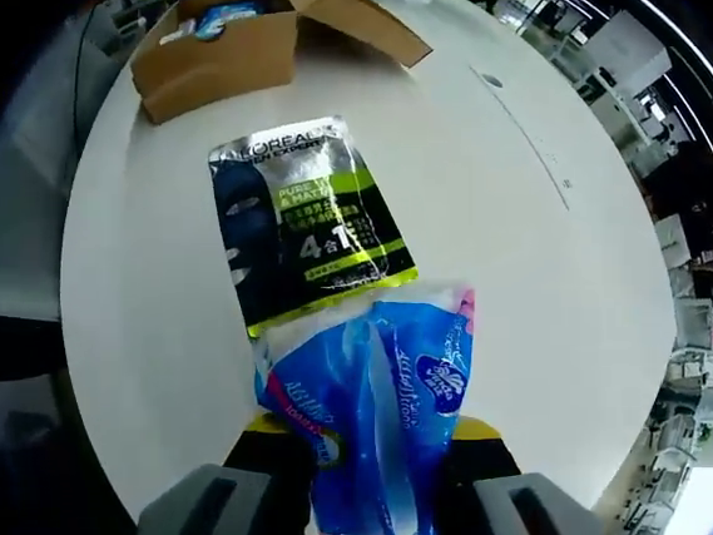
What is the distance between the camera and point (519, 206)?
23.3 cm

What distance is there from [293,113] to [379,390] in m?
0.239

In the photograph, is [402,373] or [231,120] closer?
[402,373]

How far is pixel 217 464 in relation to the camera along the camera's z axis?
0.121 metres

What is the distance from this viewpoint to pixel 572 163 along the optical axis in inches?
11.88

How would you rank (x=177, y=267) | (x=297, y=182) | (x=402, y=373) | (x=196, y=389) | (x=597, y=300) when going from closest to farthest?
(x=402, y=373) < (x=196, y=389) < (x=177, y=267) < (x=297, y=182) < (x=597, y=300)

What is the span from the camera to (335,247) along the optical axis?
0.176 meters

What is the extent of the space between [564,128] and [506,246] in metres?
0.390

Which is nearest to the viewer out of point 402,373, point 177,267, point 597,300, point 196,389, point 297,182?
point 402,373

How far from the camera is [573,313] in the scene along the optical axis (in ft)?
0.693

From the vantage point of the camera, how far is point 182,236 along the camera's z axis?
16.3 centimetres

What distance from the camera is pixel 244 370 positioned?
5.78 inches

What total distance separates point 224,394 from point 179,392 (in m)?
0.035

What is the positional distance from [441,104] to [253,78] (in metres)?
0.209

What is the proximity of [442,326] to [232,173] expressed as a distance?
185 millimetres

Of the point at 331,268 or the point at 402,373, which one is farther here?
the point at 331,268

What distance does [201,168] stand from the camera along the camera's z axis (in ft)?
0.592

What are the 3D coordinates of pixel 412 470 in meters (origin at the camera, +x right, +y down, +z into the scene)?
(0.016, 0.059, 0.059)

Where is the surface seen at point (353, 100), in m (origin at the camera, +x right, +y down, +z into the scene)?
(-0.005, -0.170, 0.231)

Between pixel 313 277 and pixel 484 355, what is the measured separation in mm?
139

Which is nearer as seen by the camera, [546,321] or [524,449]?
[524,449]

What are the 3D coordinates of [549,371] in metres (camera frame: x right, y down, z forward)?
(0.181, 0.095, 0.186)

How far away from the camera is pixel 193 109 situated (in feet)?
0.650
